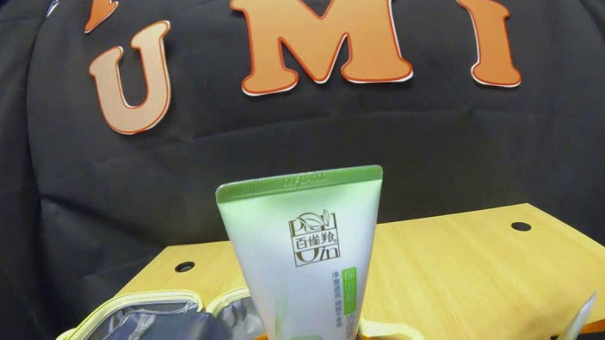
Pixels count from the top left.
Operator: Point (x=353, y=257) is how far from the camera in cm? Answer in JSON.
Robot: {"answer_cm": 8.0}
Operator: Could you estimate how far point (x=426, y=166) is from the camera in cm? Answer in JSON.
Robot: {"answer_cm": 60.2}
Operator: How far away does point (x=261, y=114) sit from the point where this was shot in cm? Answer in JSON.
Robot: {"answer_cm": 59.7}
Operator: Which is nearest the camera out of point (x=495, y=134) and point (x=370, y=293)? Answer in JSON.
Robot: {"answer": "point (x=370, y=293)"}
